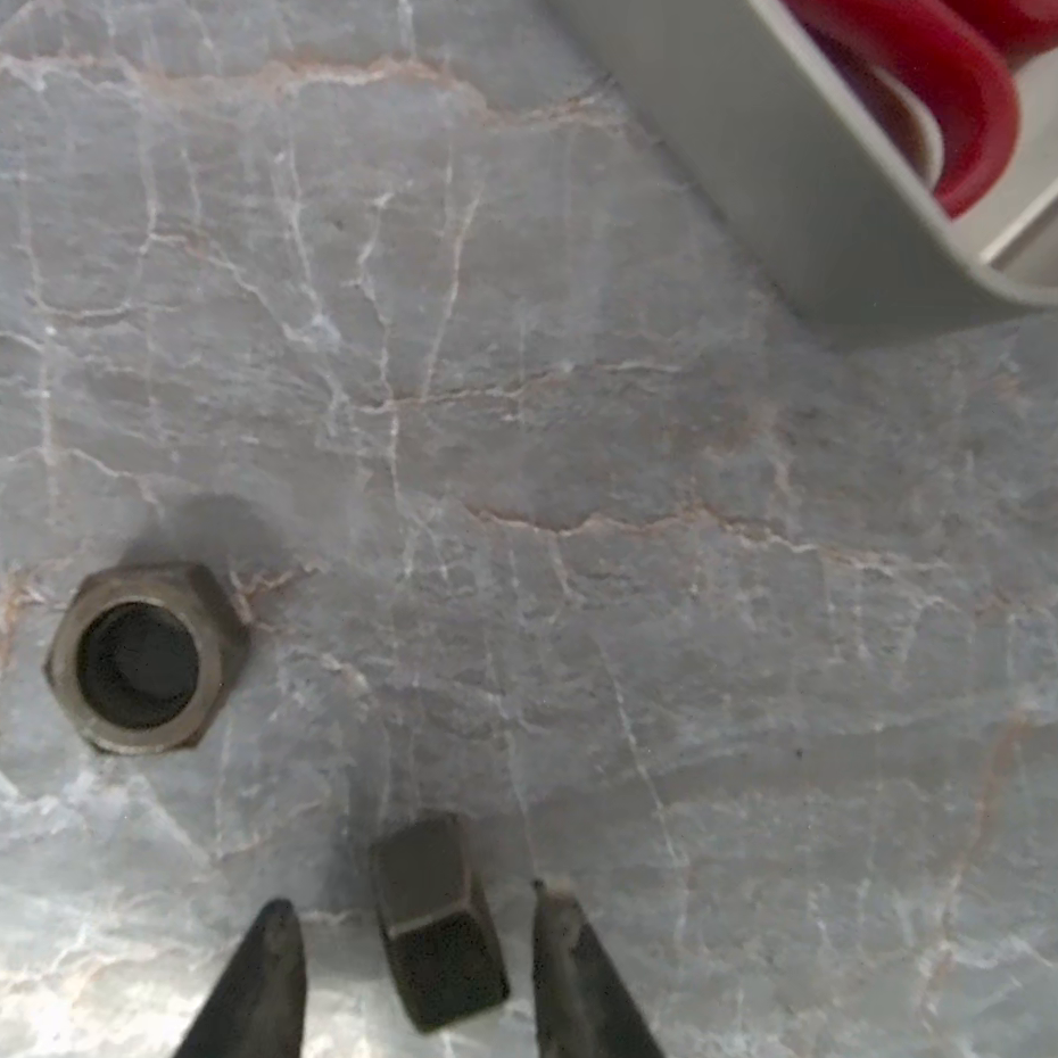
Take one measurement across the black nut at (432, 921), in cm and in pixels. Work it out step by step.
Real span ~ 1.2 cm
Opposite edges: (382, 937), (486, 905)
Apparent span = sqrt((486 - 382)**2 + (937 - 905)**2) = 109 px
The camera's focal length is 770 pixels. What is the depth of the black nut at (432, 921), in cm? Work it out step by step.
Distance = focal length * real span / apparent span = 770 * 1.2 / 109 = 8.5 cm
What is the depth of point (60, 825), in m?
0.104
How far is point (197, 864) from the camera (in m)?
0.105
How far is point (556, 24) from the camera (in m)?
0.102
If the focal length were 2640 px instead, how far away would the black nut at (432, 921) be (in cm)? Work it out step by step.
Distance = focal length * real span / apparent span = 2640 * 1.2 / 109 = 29.1 cm
